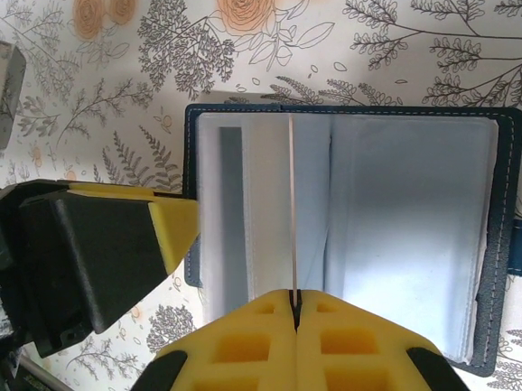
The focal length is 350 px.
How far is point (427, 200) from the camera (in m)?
0.144
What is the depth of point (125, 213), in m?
0.145
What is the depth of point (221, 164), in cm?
14.2
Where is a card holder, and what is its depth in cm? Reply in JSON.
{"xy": [359, 205], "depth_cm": 15.6}
